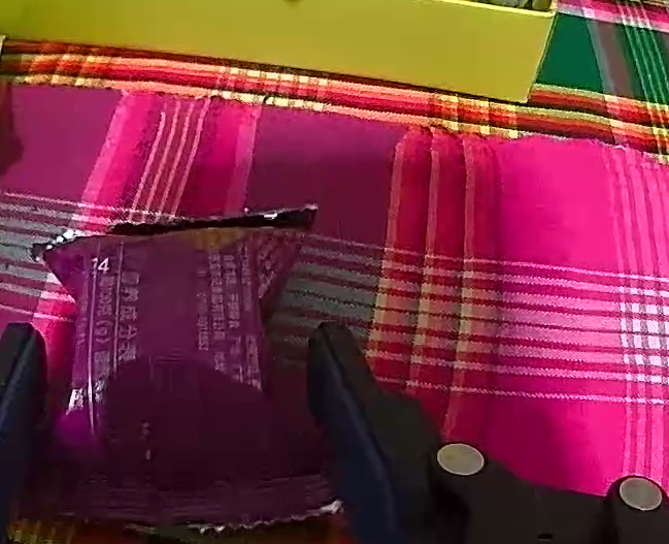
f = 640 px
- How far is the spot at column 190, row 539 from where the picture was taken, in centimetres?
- It's 11.9 cm away.
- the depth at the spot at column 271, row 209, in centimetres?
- 15.6 cm from the camera.
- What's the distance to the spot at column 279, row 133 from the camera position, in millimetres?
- It's about 166 mm away.
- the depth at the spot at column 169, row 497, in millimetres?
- Depth: 109 mm.
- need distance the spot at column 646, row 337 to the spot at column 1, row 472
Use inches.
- Around 5.5 in.
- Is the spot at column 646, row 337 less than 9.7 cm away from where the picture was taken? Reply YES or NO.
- NO
